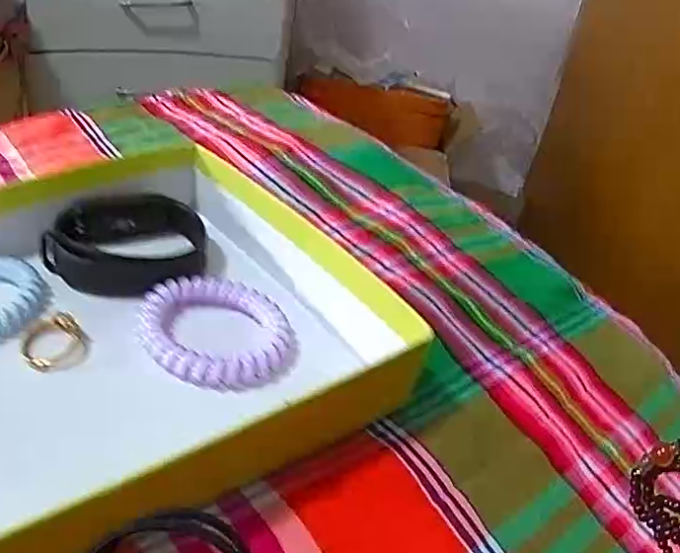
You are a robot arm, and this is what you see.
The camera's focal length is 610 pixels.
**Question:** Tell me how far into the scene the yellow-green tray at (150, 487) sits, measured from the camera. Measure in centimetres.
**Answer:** ~13.1 cm.

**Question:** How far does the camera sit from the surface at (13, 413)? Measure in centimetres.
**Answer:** ~16.6 cm.

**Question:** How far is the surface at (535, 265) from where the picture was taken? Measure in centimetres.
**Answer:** ~31.2 cm.

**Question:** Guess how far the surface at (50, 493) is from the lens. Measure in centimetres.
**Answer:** ~14.7 cm.

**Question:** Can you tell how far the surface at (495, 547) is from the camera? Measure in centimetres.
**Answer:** ~16.9 cm.

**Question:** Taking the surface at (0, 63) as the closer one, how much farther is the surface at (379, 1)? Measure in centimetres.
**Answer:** ~35.9 cm.

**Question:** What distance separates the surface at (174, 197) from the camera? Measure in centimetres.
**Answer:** ~27.1 cm.

